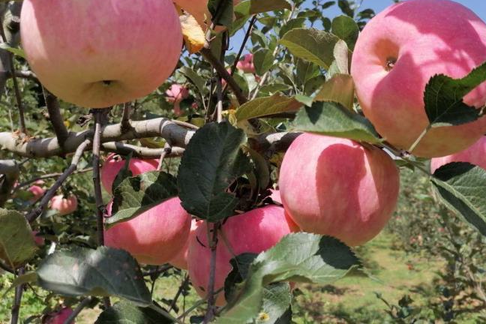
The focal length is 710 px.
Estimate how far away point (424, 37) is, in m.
0.41
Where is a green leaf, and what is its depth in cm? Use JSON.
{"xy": [94, 274], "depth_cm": 35.8}
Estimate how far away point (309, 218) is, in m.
0.44
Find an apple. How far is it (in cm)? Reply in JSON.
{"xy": [100, 34], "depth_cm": 37.6}
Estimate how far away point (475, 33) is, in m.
0.41
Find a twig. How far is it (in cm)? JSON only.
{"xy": [58, 182], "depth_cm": 47.6}
